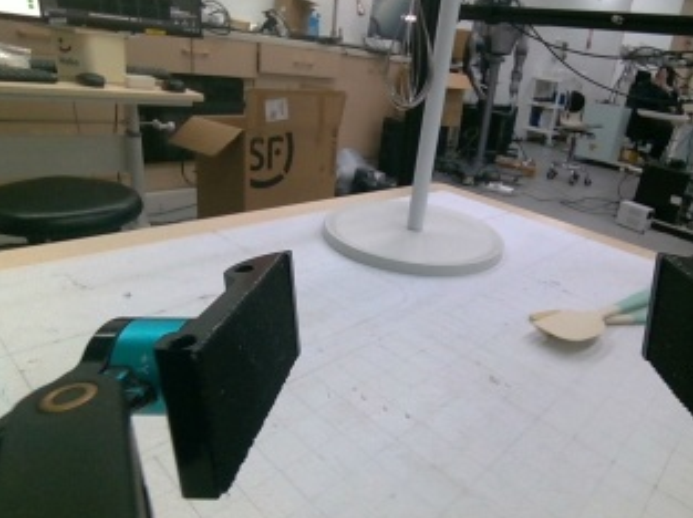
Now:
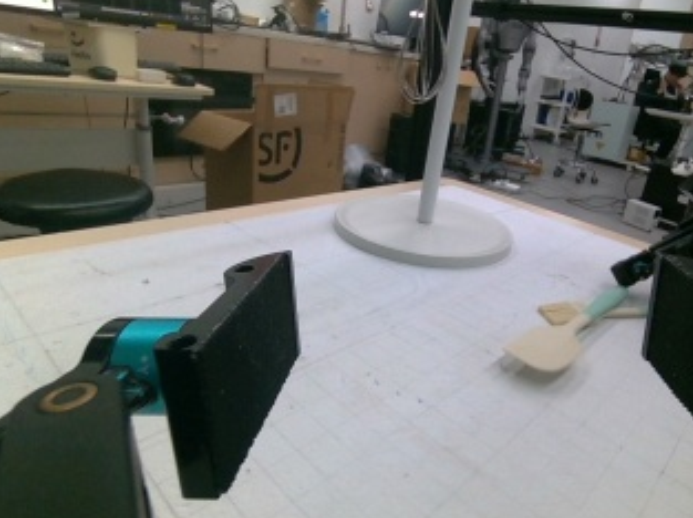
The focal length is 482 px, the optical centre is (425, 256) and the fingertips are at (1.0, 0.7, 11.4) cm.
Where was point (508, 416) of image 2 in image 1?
[498, 431]
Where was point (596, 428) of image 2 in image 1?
[587, 441]
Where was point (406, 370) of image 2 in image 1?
[394, 384]
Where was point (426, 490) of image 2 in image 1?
[413, 511]
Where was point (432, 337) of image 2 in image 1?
[421, 349]
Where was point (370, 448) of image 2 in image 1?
[356, 467]
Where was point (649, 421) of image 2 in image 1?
[642, 433]
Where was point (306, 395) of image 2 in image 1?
[290, 412]
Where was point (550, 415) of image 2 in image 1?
[540, 428]
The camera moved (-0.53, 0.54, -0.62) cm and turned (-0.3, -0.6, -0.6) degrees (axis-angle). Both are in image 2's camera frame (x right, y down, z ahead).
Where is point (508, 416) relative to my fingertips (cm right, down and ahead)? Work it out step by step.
Match in image 1: (498, 431)
Lens distortion: small
With the camera's turn undone = (498, 431) rotated by (0.3, 0.6, 0.6) degrees = (501, 429)
Shift in y = 429 - 416 = 13 px
Pixels from centre = 429 - 256 = 173 px
Depth = (focal length * move down - pixels from centre * move ahead) / shift = (482 * 0.54 - 173 * (-0.62)) / 13 = (260.28 - (-107.26)) / 13 = 367.54 / 13 = 28.3 cm
Right of the camera = (x - centre x) * depth / focal length = (508 - 425) * 28.3 / 482 = 4.9 cm
Down from the camera = (y - centre y) * depth / focal length = (416 - 256) * 28.3 / 482 = 9.4 cm
Offset = (right, down, depth) - fingertips = (4.9, 9.4, 28.3) - (1.0, 0.7, 11.4) = (3.9, 8.7, 16.9) cm
Between the fingers? no
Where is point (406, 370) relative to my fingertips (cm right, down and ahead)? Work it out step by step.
Match in image 1: (394, 384)
Lens distortion: small
With the camera's turn undone = (394, 384) rotated by (0.3, 0.6, 0.6) degrees = (398, 381)
Shift in y = 381 - 370 = 11 px
Pixels from centre = 381 - 256 = 125 px
Depth = (focal length * move down - pixels from centre * move ahead) / shift = (482 * 0.54 - 125 * (-0.62)) / 11 = (260.28 - (-77.5)) / 11 = 337.78 / 11 = 30.7 cm
Right of the camera = (x - centre x) * depth / focal length = (406 - 425) * 30.7 / 482 = -1.2 cm
Down from the camera = (y - centre y) * depth / focal length = (370 - 256) * 30.7 / 482 = 7.3 cm
Offset = (right, down, depth) - fingertips = (-1.2, 7.3, 30.7) - (1.0, 0.7, 11.4) = (-2.2, 6.6, 19.3) cm
Between the fingers? no
